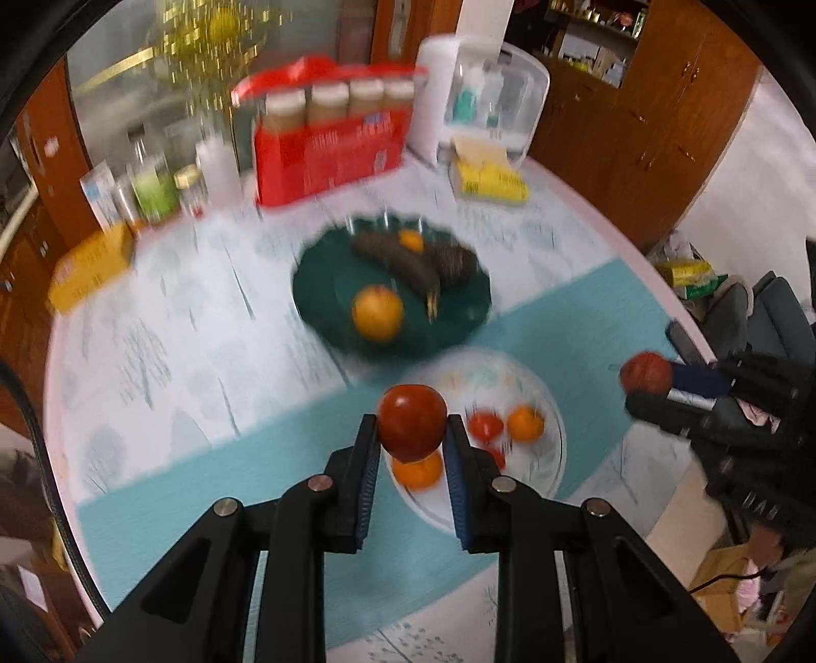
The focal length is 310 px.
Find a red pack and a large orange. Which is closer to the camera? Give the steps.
Red pack: at (301, 162), depth ≈ 38.7 cm
Large orange: at (378, 311), depth ≈ 30.4 cm
Compare the depths: 30.4 < 38.7
Closer: large orange
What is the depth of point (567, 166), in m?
1.626
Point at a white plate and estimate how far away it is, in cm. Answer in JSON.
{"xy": [468, 376], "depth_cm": 33.9}
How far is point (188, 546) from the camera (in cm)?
4.8
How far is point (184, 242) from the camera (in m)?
0.391
